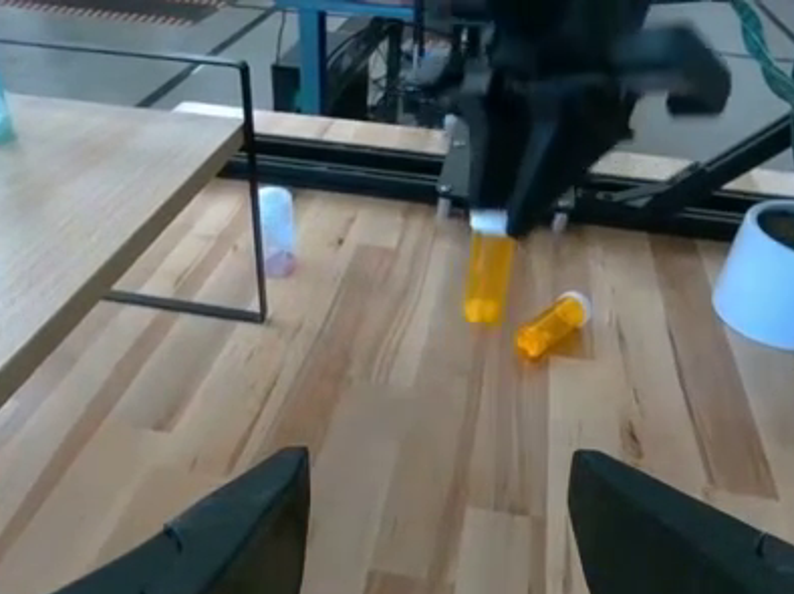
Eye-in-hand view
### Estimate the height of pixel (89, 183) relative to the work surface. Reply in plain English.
Its height is 14.9 centimetres.

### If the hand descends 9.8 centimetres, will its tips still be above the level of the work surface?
Yes.

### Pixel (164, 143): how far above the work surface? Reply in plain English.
It's 14.9 centimetres up.

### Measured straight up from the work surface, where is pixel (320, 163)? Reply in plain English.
Its height is 1.6 centimetres.

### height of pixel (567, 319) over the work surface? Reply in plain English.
Its height is 1.8 centimetres.

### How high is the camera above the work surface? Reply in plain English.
It's 29.7 centimetres up.

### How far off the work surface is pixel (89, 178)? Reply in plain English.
Its height is 14.9 centimetres.

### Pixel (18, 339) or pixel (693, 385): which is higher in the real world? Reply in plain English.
Pixel (18, 339) is higher.

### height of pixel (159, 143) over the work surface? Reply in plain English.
Its height is 14.9 centimetres.

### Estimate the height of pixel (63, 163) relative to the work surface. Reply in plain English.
Its height is 15.0 centimetres.

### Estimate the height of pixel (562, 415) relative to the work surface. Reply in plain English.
Its height is 0.0 centimetres.

